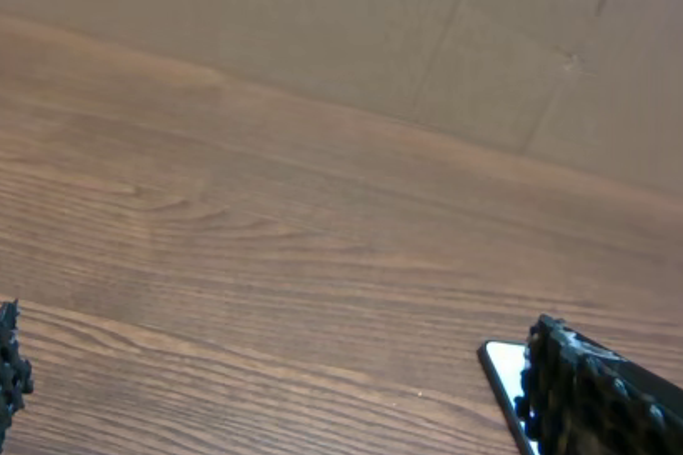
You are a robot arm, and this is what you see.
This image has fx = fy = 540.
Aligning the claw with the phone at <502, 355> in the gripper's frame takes 0.140 metres right and 0.188 metres down.
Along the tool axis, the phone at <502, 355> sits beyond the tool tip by 0.179 metres.
